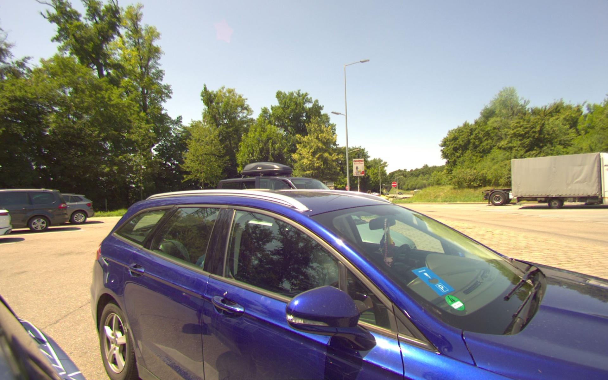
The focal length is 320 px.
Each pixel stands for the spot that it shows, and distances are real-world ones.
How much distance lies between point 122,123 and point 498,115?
4511 cm

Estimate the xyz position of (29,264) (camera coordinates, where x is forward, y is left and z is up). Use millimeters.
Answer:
(6751, 5761, -1576)

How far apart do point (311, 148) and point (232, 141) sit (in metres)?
27.7

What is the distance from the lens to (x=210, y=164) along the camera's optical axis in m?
31.1

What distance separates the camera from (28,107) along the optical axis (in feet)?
85.3

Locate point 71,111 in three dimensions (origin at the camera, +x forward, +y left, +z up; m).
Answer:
(24.69, 17.84, 5.89)

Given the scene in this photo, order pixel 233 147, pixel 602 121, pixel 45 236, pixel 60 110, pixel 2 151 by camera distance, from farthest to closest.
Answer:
pixel 233 147
pixel 602 121
pixel 60 110
pixel 2 151
pixel 45 236

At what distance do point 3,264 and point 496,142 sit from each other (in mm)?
53928

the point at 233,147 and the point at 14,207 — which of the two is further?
the point at 233,147

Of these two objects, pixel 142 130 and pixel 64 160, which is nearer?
pixel 64 160

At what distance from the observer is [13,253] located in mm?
8134

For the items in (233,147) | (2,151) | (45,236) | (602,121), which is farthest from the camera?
(233,147)

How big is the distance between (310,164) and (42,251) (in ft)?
61.7

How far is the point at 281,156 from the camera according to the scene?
35.8 metres

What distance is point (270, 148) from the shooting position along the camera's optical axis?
113ft

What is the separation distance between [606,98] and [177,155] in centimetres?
4904

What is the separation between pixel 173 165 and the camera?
3916 centimetres

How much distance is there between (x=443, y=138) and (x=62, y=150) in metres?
48.2

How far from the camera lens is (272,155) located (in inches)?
1368

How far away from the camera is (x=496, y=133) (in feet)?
152

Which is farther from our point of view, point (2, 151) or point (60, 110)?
point (60, 110)

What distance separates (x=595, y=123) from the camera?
34143 mm

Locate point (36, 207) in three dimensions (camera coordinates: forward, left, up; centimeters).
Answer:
(1264, 1052, -72)
